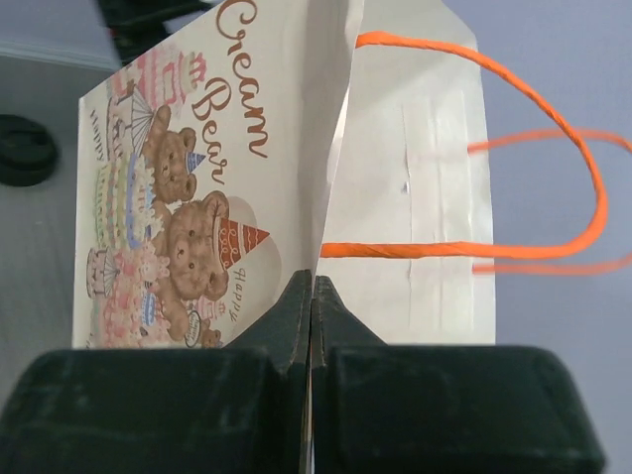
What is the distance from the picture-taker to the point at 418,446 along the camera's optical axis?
1.15 inches

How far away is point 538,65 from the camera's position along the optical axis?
0.524 m

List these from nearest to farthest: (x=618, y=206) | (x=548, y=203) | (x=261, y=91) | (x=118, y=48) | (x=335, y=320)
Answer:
(x=335, y=320) → (x=261, y=91) → (x=118, y=48) → (x=618, y=206) → (x=548, y=203)

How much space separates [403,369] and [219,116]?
18.5cm

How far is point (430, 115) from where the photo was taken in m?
0.265

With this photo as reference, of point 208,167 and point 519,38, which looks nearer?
point 208,167

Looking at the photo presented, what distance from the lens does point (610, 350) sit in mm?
504

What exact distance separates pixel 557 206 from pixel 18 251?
70.3 cm

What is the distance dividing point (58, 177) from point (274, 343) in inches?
22.99

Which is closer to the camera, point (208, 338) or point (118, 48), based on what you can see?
point (208, 338)

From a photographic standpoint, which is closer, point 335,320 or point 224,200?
point 335,320

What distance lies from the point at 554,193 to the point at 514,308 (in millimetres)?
181

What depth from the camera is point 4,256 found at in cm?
46.5

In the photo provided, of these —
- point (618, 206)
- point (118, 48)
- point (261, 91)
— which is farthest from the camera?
point (618, 206)

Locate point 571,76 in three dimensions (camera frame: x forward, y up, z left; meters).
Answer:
(0.500, 0.210, -0.335)

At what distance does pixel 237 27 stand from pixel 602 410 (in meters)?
0.636

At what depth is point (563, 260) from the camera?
21.02 inches

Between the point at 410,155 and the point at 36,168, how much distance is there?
19.11 inches

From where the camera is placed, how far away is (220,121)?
19.4 cm

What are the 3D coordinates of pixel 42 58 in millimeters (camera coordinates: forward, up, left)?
(590, 274, 419)

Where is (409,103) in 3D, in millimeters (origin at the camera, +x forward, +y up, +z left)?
(263, 91, -64)

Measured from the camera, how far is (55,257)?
1.626 feet

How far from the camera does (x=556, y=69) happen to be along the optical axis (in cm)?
51.1
